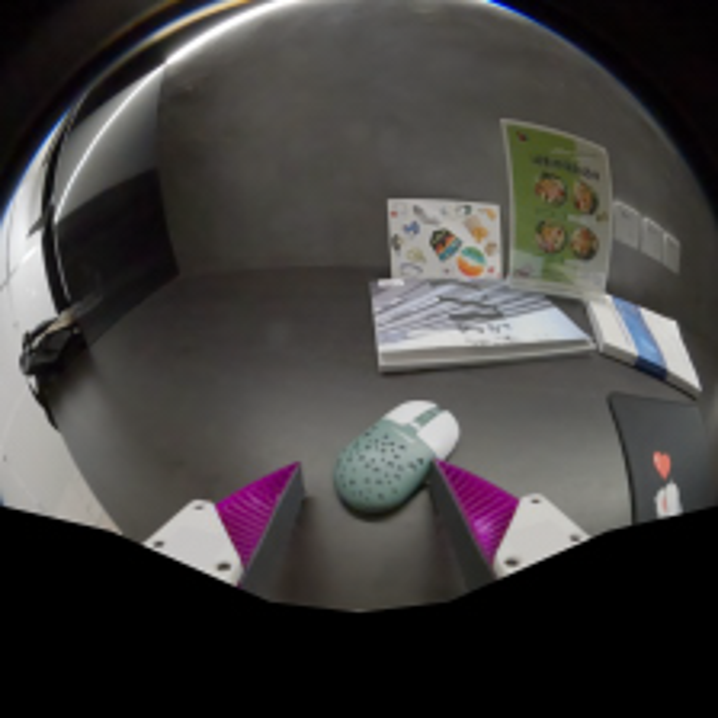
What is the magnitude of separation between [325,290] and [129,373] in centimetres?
37.8

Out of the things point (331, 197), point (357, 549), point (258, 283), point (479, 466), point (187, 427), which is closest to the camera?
point (357, 549)

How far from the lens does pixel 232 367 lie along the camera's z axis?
13.00 inches

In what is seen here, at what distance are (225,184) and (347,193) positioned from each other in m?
0.325

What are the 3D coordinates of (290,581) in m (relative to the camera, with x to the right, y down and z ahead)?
(-0.046, 0.147, 0.135)

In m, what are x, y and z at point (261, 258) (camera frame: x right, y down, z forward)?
(-0.243, -0.247, 0.634)

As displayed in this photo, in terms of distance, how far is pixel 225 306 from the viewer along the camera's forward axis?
48.6 cm

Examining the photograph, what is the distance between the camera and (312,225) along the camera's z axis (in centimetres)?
55.1

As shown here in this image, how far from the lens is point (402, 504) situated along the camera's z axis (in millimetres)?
180

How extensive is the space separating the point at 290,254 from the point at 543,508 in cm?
64.9

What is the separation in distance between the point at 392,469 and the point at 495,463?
0.309 feet

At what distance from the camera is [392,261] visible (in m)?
0.479

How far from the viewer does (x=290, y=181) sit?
1.641 feet

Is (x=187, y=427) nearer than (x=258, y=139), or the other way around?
(x=187, y=427)

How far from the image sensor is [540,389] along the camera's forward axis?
25.6 centimetres

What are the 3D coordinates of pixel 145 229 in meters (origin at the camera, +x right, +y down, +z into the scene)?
(-0.641, -0.387, 0.579)

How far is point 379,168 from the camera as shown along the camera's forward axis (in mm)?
442

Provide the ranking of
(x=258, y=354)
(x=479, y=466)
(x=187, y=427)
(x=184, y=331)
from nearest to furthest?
(x=479, y=466) < (x=187, y=427) < (x=258, y=354) < (x=184, y=331)

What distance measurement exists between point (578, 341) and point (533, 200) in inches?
9.38

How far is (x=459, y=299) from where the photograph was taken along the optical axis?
0.396m

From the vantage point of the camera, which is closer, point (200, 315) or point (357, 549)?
point (357, 549)

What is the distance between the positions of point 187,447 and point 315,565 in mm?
171

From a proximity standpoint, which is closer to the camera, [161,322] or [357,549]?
[357,549]
